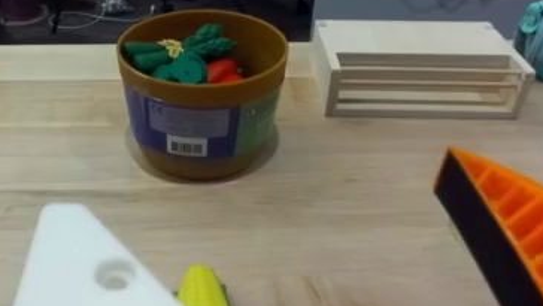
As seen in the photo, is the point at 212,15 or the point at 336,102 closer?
the point at 212,15

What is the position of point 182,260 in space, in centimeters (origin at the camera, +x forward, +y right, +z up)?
(38.2, -6.3, -7.6)

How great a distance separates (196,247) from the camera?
1.292 ft

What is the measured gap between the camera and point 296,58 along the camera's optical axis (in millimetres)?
644

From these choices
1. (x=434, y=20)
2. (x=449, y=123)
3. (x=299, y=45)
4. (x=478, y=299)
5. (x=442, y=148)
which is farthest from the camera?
(x=434, y=20)

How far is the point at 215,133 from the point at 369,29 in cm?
25.9

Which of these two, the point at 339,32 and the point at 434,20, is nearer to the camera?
the point at 339,32

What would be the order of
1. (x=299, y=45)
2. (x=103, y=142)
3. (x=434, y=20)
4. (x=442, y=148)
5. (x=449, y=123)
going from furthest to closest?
1. (x=434, y=20)
2. (x=299, y=45)
3. (x=449, y=123)
4. (x=442, y=148)
5. (x=103, y=142)

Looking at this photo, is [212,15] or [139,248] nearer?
[139,248]

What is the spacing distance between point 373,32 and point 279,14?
2504mm

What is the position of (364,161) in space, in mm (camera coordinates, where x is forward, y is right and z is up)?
(493, 79, -8)

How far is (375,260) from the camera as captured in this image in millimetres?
401

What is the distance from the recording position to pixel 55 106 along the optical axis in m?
0.53

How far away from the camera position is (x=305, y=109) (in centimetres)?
55.7

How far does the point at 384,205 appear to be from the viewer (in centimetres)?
44.9

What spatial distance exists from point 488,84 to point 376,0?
1.08m

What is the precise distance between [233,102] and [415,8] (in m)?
1.32

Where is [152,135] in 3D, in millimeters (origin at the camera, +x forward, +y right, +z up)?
(420, -93, 14)

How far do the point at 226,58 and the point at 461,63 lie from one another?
233 mm

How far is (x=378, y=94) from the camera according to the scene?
560 mm

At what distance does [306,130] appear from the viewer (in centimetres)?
52.5

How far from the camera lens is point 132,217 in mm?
411

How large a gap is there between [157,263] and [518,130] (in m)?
0.37
